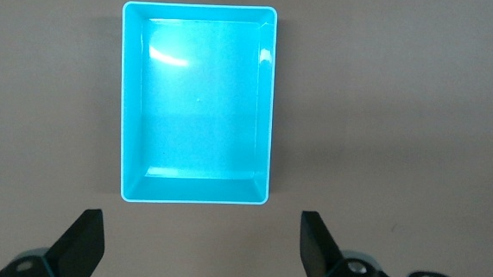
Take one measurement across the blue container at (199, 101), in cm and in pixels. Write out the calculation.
Real span ≈ 24.8 cm
Edges: (121, 101), (273, 104)
Apparent span = √((273 − 121)² + (104 − 101)²) = 152 px
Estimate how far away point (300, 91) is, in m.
0.641
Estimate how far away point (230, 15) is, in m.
0.574
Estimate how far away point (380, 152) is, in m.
0.658
